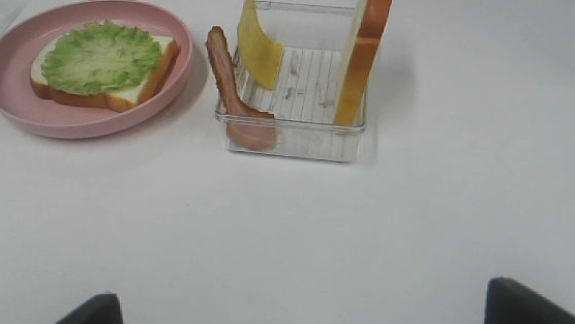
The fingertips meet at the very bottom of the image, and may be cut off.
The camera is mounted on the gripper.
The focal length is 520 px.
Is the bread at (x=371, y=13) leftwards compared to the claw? nope
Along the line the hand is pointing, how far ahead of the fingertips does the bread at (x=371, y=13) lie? 33.4 cm
